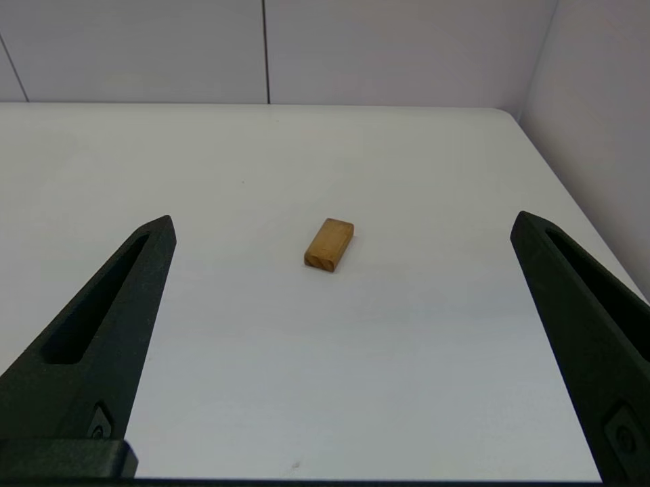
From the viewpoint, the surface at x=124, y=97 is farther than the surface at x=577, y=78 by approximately 0.10m.
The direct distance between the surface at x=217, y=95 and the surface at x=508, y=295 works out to 0.48m.
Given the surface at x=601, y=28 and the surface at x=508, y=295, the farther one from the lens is the surface at x=601, y=28.
